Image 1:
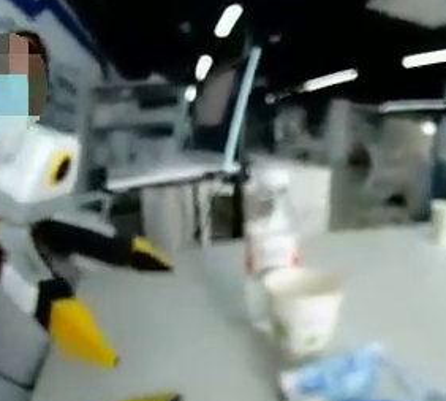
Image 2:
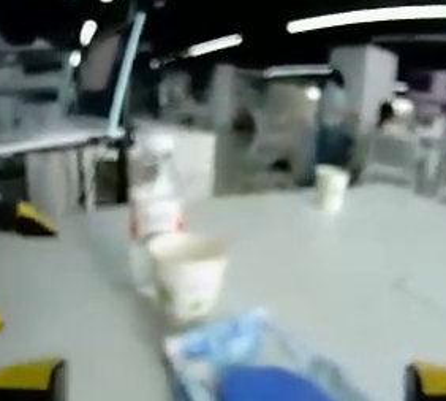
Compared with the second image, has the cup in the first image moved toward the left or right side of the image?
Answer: Right.
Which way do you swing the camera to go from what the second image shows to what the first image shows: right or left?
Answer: Left.
